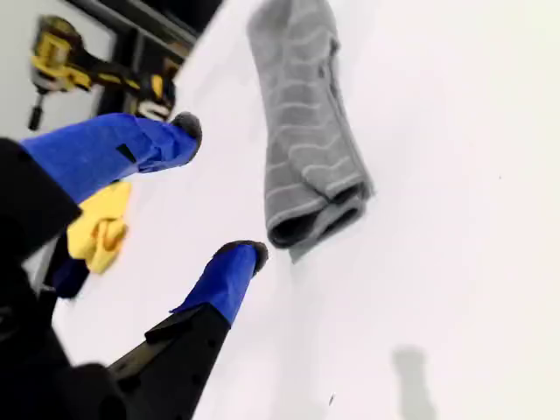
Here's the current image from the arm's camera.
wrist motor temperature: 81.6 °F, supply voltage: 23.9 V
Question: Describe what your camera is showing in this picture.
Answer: Two blue-covered gripper fingers reach over a white surface toward a folded gray striped cloth, with a yellow cloth and a yellow-and-black power drill blurred in the background.

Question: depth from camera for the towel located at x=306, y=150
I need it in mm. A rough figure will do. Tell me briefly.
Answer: 248 mm.

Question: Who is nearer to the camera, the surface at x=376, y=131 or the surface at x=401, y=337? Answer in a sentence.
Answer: The nearer one is the surface at x=401, y=337.

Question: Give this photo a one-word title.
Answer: Cloth

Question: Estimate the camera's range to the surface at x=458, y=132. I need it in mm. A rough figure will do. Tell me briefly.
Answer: Looks like 213 mm.

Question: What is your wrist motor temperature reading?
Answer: My wrist motor temperature reads 81.6 °F.

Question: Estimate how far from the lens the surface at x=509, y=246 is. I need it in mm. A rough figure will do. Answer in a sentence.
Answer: The surface at x=509, y=246 sits about 181 mm away.

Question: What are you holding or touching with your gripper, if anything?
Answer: My gripper is open and isn't holding anything.

